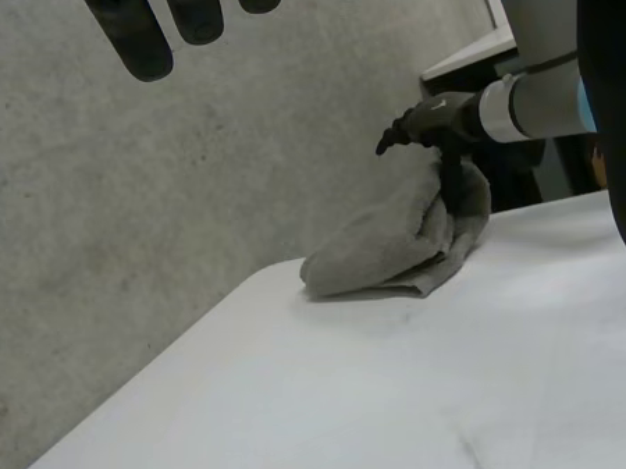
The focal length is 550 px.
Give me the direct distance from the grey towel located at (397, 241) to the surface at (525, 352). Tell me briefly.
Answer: It's about 20.9cm.
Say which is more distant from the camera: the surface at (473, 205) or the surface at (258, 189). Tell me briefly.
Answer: The surface at (258, 189) is further away.
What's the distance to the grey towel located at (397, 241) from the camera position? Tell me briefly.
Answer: The grey towel located at (397, 241) sits about 59.0cm away.
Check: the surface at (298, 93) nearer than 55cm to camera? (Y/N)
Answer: N
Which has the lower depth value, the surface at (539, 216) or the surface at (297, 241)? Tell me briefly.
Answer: The surface at (539, 216), I think.
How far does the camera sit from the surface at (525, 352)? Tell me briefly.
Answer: Roughly 41.2cm from the viewpoint.
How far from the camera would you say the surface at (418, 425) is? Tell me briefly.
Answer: It's roughly 39.1cm from the lens.
